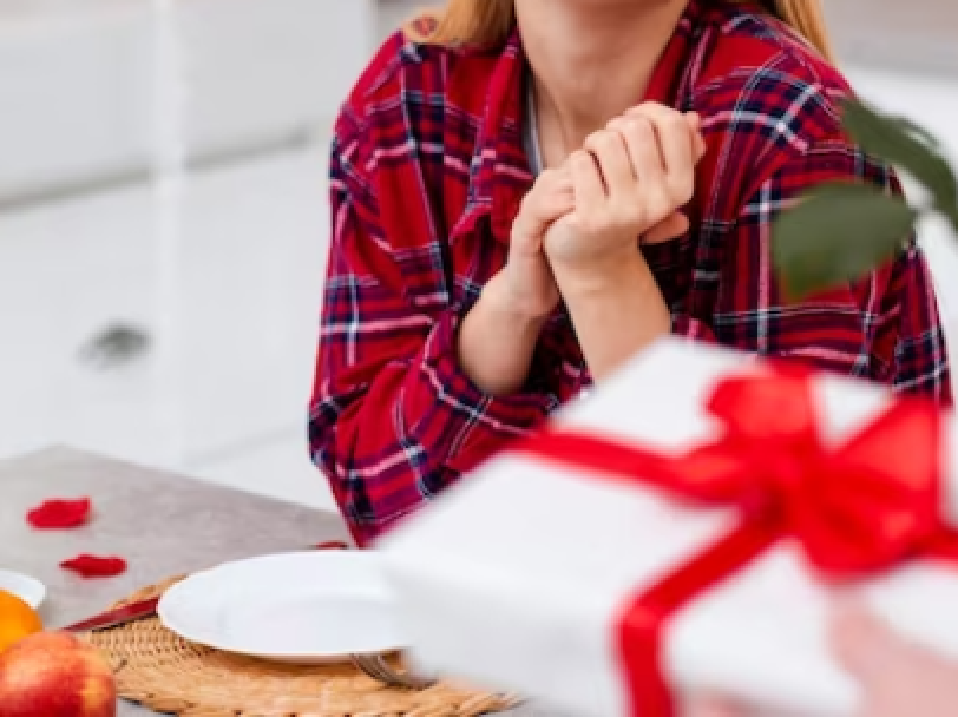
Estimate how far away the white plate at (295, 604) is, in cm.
206.1
